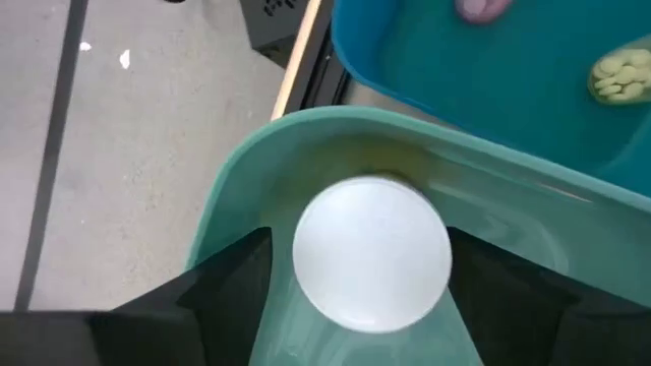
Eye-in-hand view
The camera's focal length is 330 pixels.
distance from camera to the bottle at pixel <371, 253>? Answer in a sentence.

The camera is 8.7 centimeters from the bottle at pixel <371, 253>.

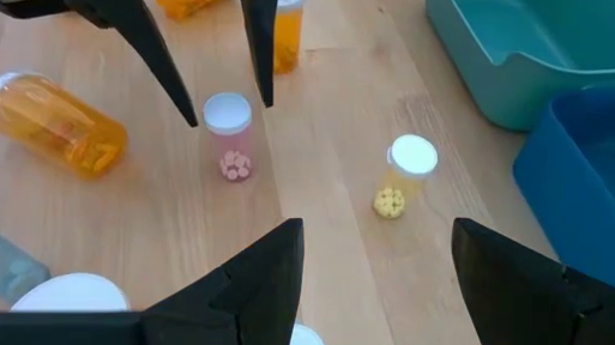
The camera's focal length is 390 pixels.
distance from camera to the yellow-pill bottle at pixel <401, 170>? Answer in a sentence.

The camera is 20.8 centimeters from the yellow-pill bottle at pixel <401, 170>.

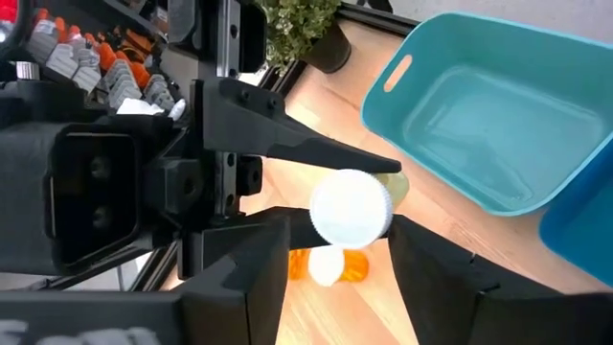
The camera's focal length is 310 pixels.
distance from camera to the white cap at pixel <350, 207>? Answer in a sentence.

The camera is 9.8 centimeters from the white cap at pixel <350, 207>.

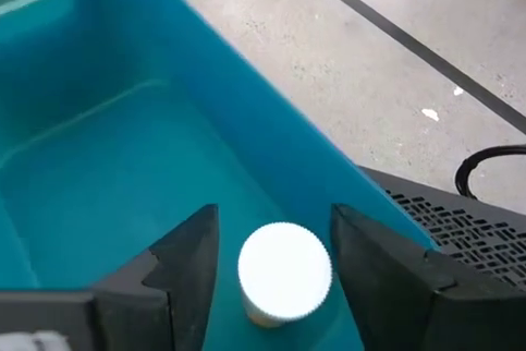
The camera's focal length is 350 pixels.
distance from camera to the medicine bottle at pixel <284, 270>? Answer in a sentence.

The camera is 9.3 centimeters from the medicine bottle at pixel <284, 270>.

